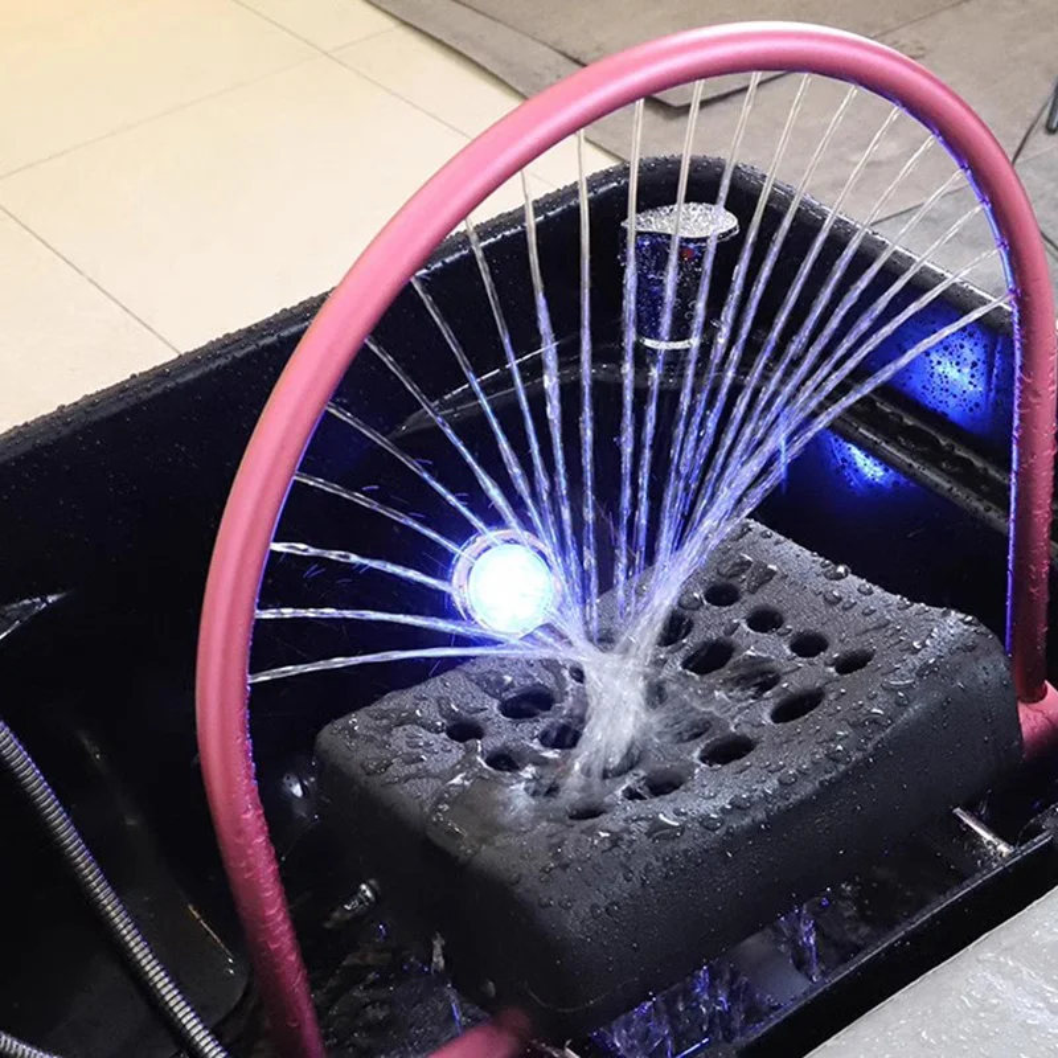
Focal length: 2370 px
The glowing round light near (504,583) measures 51 mm across.
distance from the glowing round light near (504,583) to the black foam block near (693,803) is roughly 174 mm
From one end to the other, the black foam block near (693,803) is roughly 285 mm.
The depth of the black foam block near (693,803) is 987 mm.
